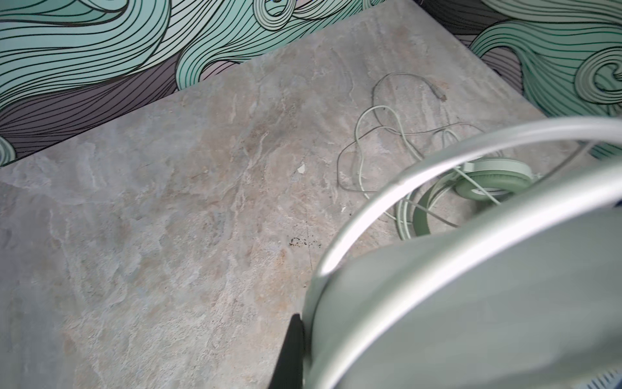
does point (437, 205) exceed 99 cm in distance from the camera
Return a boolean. False
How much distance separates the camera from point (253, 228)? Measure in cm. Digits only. 40.3
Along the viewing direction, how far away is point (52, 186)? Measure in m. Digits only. 0.419
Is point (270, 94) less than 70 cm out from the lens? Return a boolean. True
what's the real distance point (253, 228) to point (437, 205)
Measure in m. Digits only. 0.358
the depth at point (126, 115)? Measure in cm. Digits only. 47.8
